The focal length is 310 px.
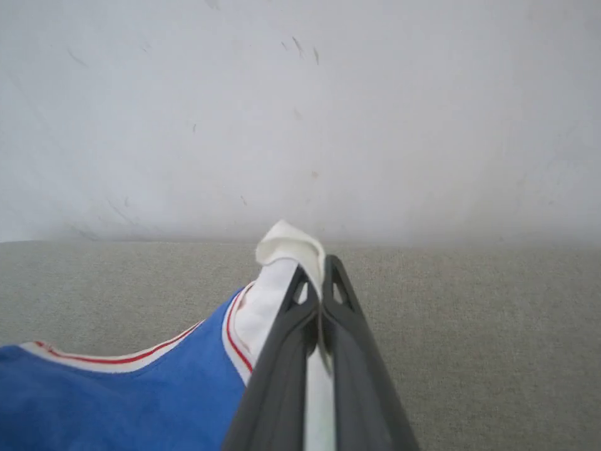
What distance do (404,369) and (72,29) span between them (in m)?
0.505

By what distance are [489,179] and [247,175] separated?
32.6cm

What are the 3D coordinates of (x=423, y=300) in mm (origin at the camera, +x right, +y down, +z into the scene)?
(120, 72, 290)

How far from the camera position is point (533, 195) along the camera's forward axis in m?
0.376

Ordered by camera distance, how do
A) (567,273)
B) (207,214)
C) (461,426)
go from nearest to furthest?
(461,426), (567,273), (207,214)

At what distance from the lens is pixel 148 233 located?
614 millimetres

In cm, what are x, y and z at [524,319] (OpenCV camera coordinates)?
(19.5, 8.1, 24.9)

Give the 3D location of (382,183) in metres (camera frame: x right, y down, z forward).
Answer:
(0.111, -0.058, 0.418)

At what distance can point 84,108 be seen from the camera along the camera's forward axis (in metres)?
0.449

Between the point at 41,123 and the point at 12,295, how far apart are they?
0.837 ft

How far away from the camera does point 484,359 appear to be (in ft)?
0.760

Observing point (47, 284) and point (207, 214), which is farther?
point (207, 214)

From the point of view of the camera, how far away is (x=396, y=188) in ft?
1.376

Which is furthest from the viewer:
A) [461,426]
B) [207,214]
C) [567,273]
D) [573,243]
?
[207,214]

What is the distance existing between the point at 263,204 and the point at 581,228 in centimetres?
45.2

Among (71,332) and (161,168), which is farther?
(161,168)

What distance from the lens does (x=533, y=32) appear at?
0.274 m

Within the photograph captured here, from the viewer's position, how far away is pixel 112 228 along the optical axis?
2.072 feet

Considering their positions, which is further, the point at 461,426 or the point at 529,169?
the point at 529,169

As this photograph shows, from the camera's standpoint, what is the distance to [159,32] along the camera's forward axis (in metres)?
0.357

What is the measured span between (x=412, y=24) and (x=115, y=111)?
385 mm

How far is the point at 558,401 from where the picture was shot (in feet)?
0.642

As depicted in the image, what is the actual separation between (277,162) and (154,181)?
0.215m
